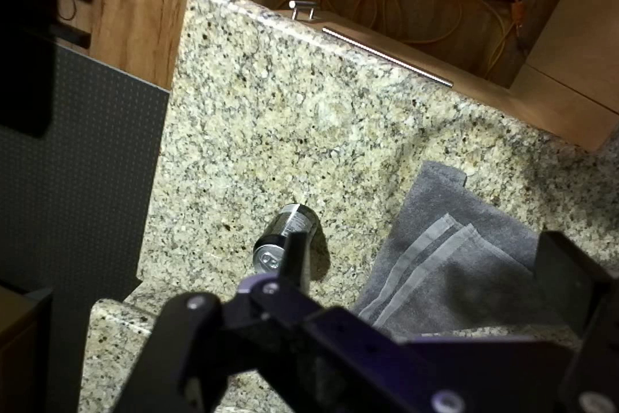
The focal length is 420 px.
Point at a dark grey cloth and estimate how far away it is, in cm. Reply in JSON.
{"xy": [450, 283], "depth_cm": 62.0}
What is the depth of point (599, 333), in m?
0.090
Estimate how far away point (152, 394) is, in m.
0.078
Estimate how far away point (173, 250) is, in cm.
70.2
